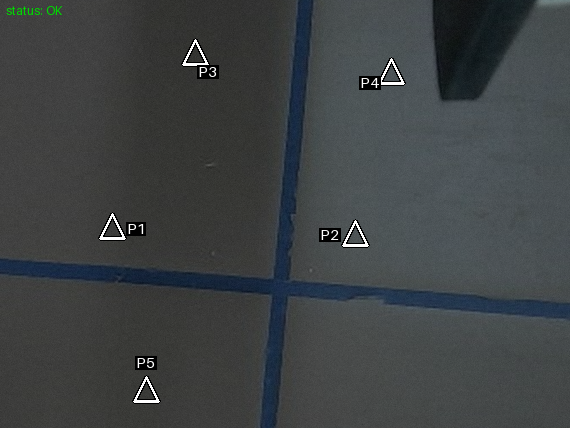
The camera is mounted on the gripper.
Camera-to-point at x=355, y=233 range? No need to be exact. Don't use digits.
Nineteen inches.
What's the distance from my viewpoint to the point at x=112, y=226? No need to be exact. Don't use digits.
Twenty inches.
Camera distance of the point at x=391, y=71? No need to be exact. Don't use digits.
Twenty inches.
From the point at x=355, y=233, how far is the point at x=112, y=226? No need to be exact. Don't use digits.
Six inches.
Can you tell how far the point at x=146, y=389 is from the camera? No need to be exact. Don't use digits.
Nineteen inches.
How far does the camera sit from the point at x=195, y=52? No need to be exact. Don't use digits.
Twenty inches.
